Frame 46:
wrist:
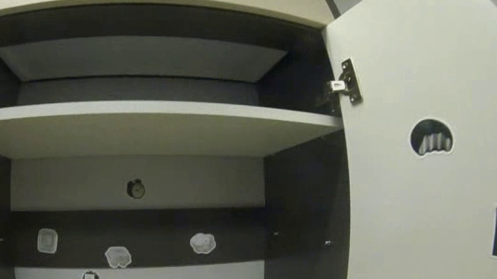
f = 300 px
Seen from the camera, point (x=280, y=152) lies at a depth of 52 centimetres.
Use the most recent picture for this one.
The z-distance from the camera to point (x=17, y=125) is 25 centimetres.
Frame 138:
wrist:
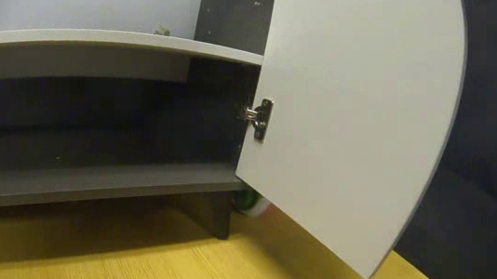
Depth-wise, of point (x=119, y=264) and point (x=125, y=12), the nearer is point (x=119, y=264).
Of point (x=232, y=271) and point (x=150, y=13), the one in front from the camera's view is point (x=232, y=271).
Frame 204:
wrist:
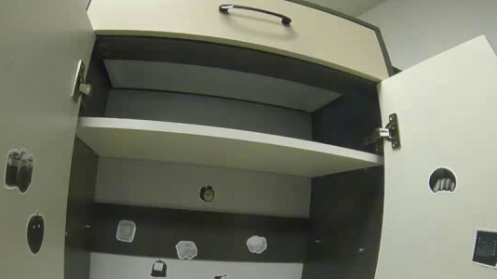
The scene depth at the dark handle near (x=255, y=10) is 43 centimetres.
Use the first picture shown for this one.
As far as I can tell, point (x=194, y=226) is 49 centimetres from the camera.
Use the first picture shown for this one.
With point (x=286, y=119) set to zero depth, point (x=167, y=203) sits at 15 centimetres.
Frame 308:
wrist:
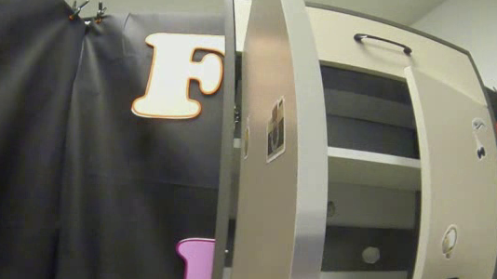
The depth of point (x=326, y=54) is 43 centimetres.
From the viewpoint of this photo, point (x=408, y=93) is 49 centimetres away.
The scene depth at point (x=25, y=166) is 44 centimetres.
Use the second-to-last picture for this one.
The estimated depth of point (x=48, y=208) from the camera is 23 centimetres.
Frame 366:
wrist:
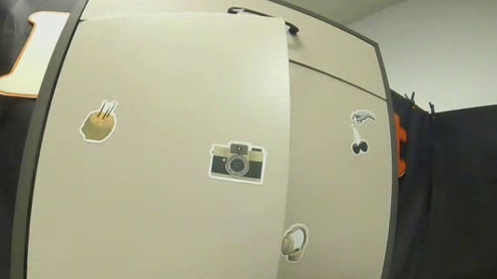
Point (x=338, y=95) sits 44 centimetres from the camera.
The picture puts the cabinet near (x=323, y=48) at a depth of 46 centimetres.
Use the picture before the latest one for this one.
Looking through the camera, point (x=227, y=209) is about 34 centimetres away.
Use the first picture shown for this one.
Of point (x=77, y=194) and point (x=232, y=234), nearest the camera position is point (x=77, y=194).
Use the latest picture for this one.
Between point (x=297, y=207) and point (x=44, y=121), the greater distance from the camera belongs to point (x=297, y=207).
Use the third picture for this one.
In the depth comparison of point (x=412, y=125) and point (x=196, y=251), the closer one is point (x=412, y=125).
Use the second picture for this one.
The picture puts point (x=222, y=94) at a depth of 46 centimetres.
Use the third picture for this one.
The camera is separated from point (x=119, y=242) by 52 centimetres.
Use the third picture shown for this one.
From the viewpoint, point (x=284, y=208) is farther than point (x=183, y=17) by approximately 25 centimetres.
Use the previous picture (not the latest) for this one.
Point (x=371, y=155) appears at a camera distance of 44 centimetres.
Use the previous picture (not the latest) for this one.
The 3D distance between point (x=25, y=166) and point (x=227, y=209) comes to 40 centimetres.
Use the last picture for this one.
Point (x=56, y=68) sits 27 centimetres from the camera.
